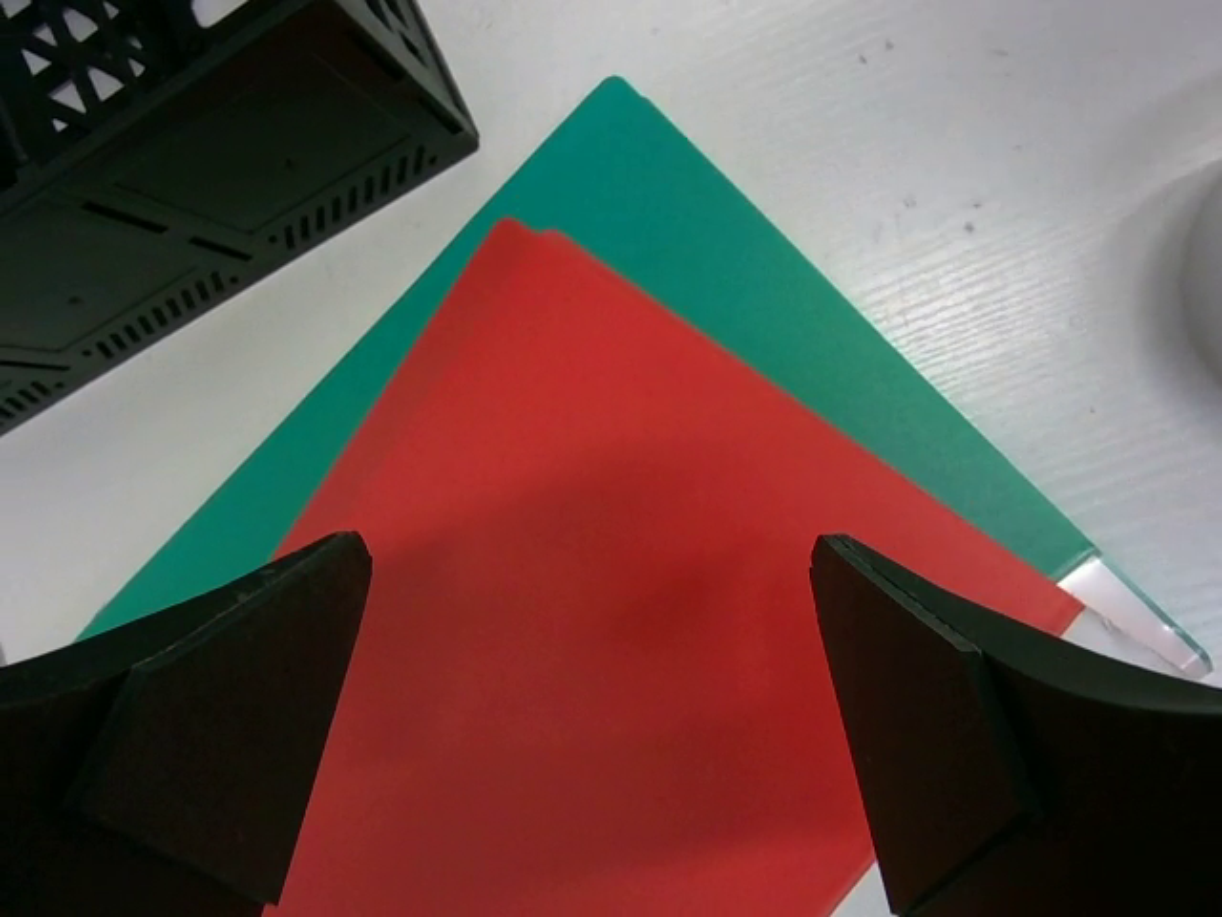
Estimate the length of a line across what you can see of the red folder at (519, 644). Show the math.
Actual size ≈ 20.1 cm
Edge pixels: (316, 501), (855, 880)
Size in the image = √((855 − 316)² + (880 − 501)²) = 659 px
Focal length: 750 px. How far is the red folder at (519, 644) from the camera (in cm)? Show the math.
Distance from the camera = focal length × actual size ÷ size in the image = 750 × 20.1 ÷ 659 = 22.9 cm
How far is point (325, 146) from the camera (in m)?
0.21
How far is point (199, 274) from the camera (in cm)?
23.9
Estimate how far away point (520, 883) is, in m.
0.23
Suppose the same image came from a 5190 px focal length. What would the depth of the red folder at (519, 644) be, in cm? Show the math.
Distance from the camera = focal length × actual size ÷ size in the image = 5190 × 20.1 ÷ 659 = 158.3 cm
